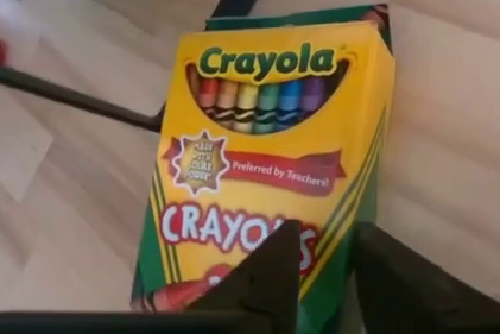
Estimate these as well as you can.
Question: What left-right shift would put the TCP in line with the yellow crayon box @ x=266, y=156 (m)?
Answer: Left: 0.020 m.

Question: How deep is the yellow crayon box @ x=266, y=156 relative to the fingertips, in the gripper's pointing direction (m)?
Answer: 0.013 m.

